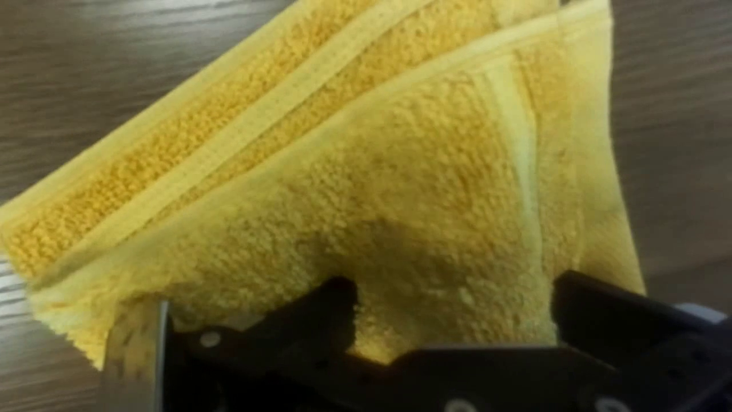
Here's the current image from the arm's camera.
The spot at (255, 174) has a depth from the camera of five inches.
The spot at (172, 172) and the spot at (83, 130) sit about one inch from each other.
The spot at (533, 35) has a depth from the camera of five inches.
